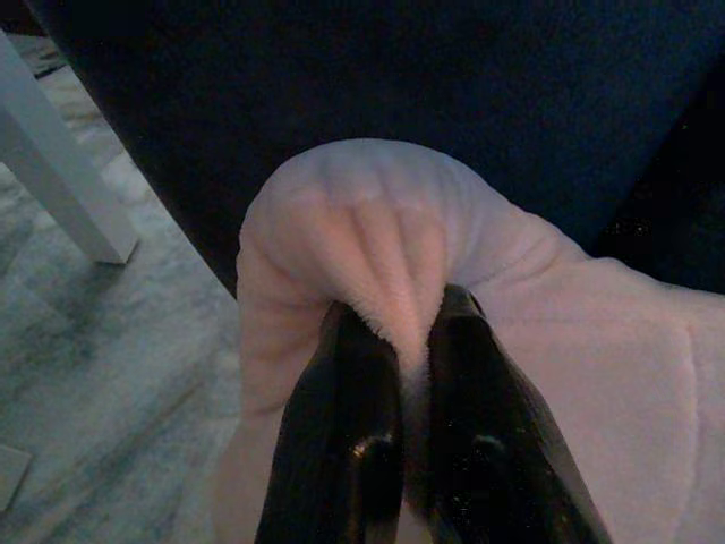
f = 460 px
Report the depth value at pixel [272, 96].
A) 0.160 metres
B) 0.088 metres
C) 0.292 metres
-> A
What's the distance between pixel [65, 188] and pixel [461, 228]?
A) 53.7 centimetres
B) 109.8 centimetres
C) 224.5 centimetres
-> A
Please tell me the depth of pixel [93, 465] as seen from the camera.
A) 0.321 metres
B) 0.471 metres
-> B
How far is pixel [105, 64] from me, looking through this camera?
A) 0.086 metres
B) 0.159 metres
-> B
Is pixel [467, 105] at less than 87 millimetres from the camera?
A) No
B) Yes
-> A
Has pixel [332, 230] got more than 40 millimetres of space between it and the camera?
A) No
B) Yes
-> B
